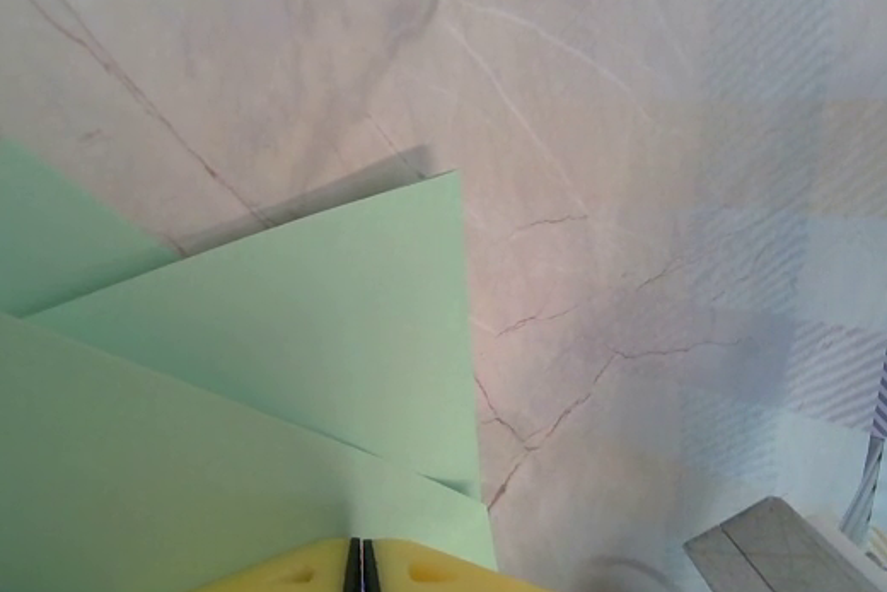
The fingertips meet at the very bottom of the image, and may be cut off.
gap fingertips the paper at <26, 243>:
2.4 inches
